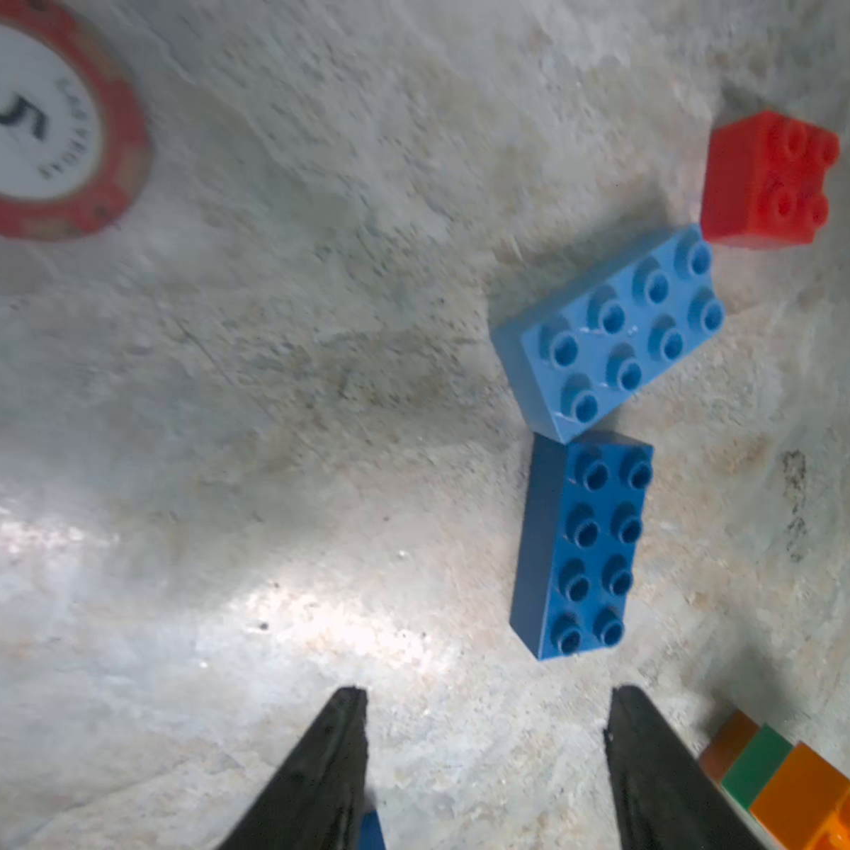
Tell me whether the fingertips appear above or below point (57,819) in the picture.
above
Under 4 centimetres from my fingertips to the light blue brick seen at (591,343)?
no
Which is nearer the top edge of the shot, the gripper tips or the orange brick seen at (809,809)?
the gripper tips
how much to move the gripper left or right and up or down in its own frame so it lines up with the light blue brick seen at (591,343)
2.8 centimetres to the right, 5.1 centimetres up
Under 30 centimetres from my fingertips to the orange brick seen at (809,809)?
yes
